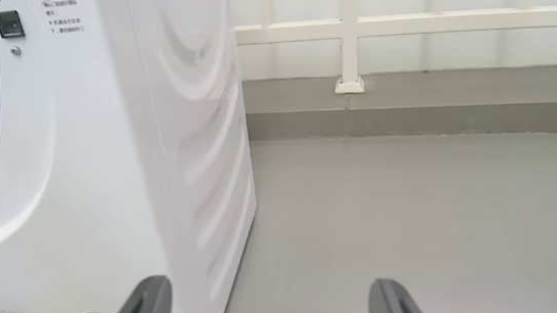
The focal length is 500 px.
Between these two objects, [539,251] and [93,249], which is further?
[539,251]

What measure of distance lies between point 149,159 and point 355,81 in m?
0.864

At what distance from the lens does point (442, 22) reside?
1.189 metres

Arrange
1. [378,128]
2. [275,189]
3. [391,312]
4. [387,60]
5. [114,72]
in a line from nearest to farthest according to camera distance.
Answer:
[391,312] < [114,72] < [275,189] < [378,128] < [387,60]

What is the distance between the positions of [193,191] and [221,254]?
0.527 feet

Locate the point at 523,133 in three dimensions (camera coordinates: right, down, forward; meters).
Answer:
(0.541, -0.050, 1.149)

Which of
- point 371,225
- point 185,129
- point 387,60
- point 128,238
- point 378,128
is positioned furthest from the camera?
point 387,60

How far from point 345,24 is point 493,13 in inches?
12.74

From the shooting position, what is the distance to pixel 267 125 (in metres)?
1.233

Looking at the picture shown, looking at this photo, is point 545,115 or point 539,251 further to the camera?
point 545,115

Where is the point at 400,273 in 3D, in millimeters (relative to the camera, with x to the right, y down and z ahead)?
(186, 180, 767)

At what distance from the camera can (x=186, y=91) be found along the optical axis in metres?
0.573

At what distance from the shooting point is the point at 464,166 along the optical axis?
104.3cm

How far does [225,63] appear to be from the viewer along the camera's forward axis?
74.0cm

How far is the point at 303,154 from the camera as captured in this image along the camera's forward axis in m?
1.169

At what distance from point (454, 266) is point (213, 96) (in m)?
0.442

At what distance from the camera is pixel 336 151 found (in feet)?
3.810

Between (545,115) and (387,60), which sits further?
(387,60)

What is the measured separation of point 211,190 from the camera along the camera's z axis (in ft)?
2.188

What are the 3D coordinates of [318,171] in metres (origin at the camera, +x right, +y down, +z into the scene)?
(0.086, 0.034, 1.089)

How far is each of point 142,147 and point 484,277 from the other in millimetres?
545

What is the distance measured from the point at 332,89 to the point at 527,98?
1.447 feet

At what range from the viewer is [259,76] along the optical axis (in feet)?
4.534
